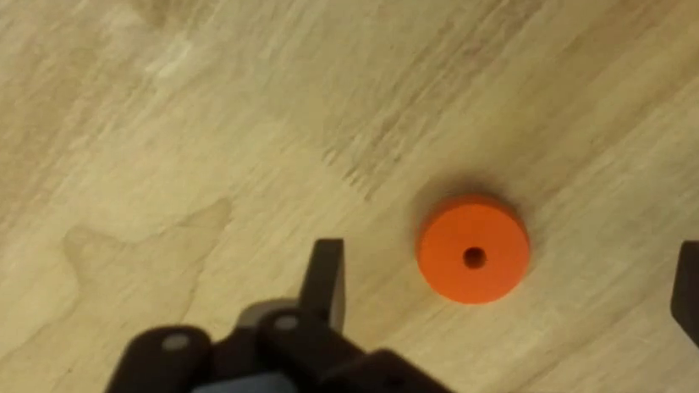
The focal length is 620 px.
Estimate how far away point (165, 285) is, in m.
0.223
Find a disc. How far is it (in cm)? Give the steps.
Location: (454, 257)
Endpoints: (415, 248), (530, 248)
Apparent span = 530 - 415 = 115 px
Actual span: about 3.6 cm
Depth = focal length * actual span / apparent span = 620 * 3.6 / 115 = 19.4 cm
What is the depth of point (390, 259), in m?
0.214
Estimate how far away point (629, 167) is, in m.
0.198
